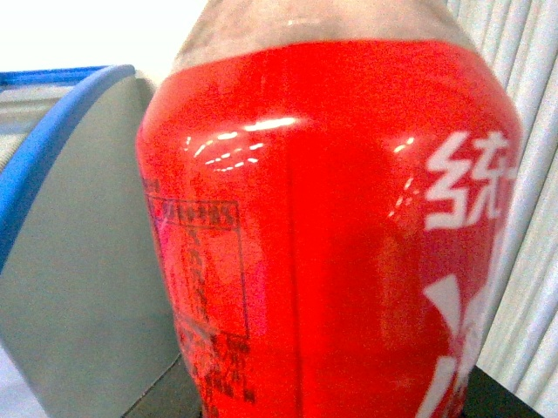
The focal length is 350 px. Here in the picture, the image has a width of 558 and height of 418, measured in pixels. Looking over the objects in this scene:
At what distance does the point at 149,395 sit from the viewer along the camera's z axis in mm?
67

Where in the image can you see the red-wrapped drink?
(331, 226)

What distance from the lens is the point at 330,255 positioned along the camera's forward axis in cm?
8.1

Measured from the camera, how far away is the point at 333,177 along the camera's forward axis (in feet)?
0.27

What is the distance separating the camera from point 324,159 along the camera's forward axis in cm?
8.3
